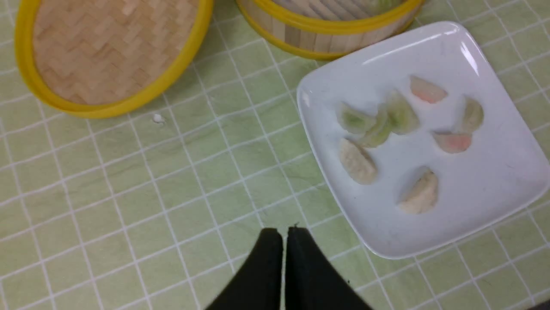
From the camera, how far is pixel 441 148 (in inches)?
17.75

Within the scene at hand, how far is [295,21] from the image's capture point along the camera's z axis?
42.5 cm

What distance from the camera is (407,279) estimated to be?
42.3 cm

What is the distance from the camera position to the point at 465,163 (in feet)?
1.475

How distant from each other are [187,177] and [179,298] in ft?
0.434

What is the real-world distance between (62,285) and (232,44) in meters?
0.339

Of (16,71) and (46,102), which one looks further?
(16,71)

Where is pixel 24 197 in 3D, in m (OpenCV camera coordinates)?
(-0.287, 0.043, 0.445)

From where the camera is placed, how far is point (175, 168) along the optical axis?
17.83 inches

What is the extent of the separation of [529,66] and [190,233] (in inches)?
18.06

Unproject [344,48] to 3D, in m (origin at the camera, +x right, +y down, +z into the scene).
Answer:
(0.081, -0.132, 0.461)

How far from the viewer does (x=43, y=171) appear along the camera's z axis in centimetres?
45.2

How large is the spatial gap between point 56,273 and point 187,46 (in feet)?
0.929

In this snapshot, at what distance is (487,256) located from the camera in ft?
1.411

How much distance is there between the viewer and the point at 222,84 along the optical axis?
0.477 metres

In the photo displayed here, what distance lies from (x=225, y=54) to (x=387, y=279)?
327 millimetres

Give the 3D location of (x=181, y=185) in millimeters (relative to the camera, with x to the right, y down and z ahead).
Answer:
(-110, 30, 448)

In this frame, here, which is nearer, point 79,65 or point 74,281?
point 74,281

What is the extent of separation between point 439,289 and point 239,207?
0.235 meters

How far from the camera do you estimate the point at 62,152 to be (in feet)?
1.502

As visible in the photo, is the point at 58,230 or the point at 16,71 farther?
the point at 16,71
